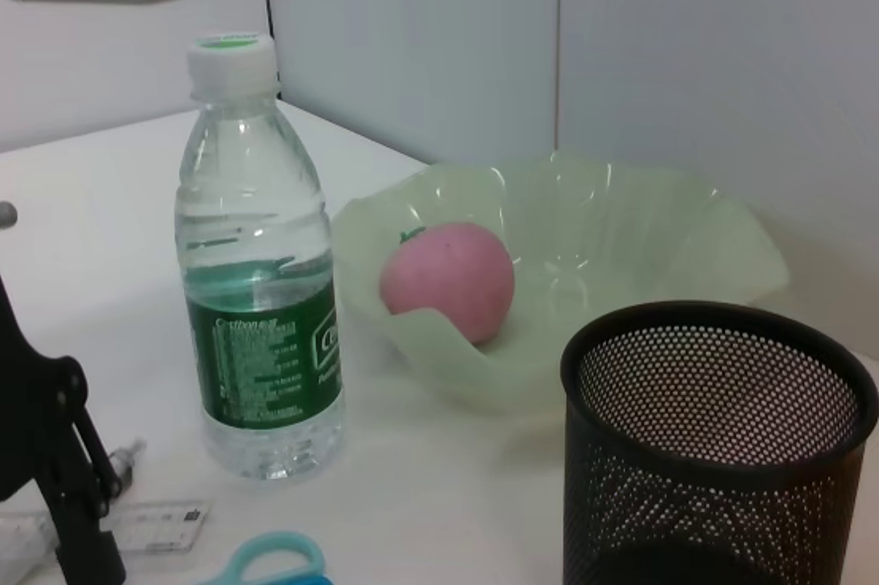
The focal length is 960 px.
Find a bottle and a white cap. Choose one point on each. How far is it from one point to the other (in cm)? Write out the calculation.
Bottle: at (251, 216), depth ≈ 35.2 cm
White cap: at (234, 65), depth ≈ 33.5 cm
Difference across the image ≈ 5.2 cm
Depth difference = 35.2 − 33.5 = 1.7 cm
Distance = √(difference across the image² + depth difference²) = √(5.2² + 1.7²) = 5.5 cm
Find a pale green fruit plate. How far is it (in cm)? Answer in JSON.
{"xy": [603, 238], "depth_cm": 53.3}
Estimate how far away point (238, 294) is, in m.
0.358
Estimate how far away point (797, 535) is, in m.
0.245
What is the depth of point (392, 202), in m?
0.537
